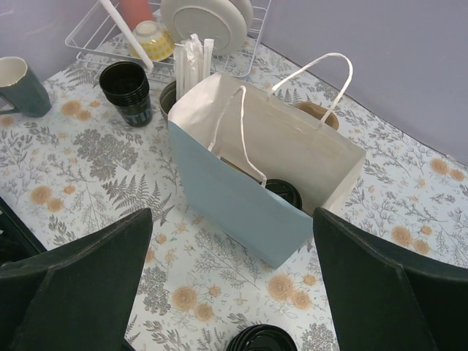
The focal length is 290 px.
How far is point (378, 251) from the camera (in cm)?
8.8
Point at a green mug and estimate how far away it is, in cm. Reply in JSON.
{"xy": [22, 89], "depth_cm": 57.5}
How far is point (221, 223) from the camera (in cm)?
51.2
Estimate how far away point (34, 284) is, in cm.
6.3
